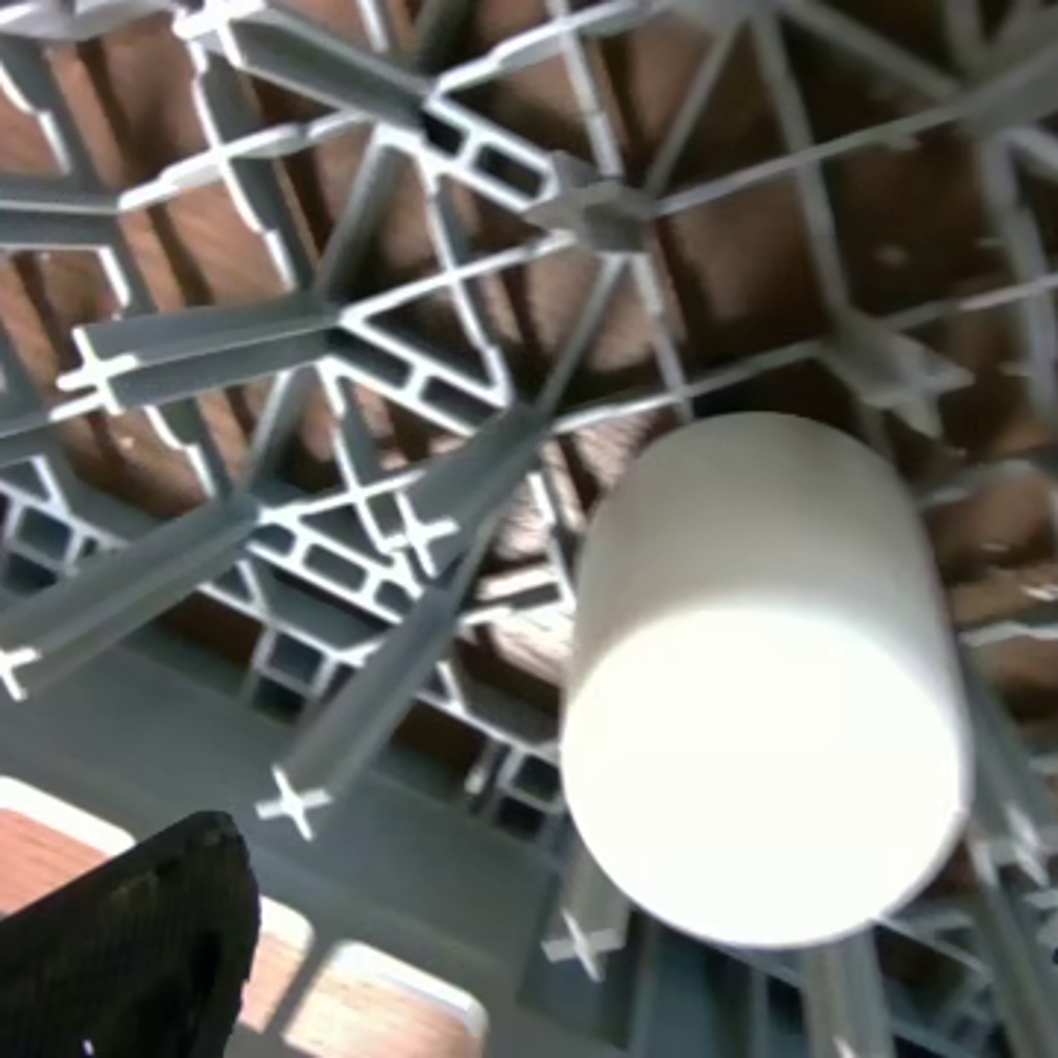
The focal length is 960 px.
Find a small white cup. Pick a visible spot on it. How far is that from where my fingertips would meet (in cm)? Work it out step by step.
Where the fingertips would meet: pixel (650, 868), depth ~ 9.5 cm
Small white cup: pixel (762, 683), depth ~ 12.7 cm
Ahead = object depth - fingertip depth = 12.7 - 9.5 = 3.2 cm
Right of the fingertips ~ 1.5 cm
Down from the fingertips ~ -1.3 cm
Distance = sqrt(ahead**2 + right**2 + down**2) = sqrt(3.2**2 + 1.5**2 + (-1.3)**2) = 3.8 cm
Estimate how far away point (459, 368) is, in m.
0.212
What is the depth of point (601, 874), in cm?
16.9
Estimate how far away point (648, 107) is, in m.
0.205
